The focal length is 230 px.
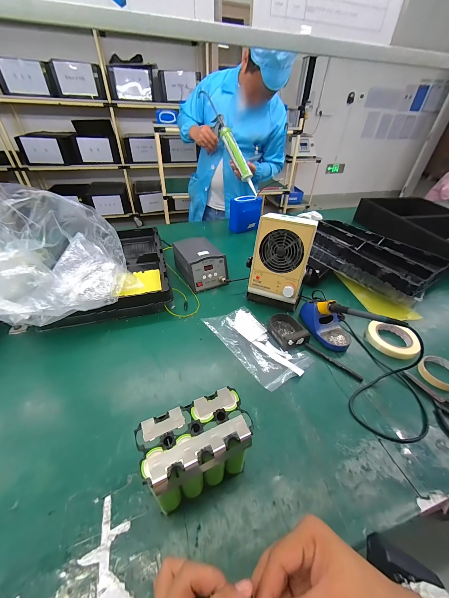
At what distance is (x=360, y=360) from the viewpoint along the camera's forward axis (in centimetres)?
54.7

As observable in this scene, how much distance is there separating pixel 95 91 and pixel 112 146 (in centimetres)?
38.2

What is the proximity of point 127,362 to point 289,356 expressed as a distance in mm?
375

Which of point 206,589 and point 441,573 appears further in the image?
point 441,573

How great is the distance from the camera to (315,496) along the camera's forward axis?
344 millimetres

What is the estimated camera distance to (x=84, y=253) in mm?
612

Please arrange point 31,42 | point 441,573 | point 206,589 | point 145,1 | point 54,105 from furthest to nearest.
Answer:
1. point 54,105
2. point 31,42
3. point 441,573
4. point 145,1
5. point 206,589

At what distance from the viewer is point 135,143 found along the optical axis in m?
2.16

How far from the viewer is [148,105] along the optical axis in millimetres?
2015

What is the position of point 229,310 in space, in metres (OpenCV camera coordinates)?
(0.014, 0.033, 0.676)

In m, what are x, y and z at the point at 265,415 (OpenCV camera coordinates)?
(0.077, 0.221, 0.438)

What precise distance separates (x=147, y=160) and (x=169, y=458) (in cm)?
262.0

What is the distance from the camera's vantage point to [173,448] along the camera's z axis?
10.56 inches

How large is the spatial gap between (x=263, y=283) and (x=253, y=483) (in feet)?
1.43

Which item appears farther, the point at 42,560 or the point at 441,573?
the point at 441,573

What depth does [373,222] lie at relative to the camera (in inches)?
42.64

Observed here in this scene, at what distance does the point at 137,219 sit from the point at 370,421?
2675 millimetres

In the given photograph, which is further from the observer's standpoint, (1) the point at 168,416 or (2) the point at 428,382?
(2) the point at 428,382

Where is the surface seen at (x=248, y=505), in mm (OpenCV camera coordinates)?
(35, 300, 335)

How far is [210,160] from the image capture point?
1.12 metres

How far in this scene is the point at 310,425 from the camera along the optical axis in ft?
1.39

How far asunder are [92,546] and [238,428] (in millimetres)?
248

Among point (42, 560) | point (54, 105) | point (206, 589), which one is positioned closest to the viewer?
point (206, 589)
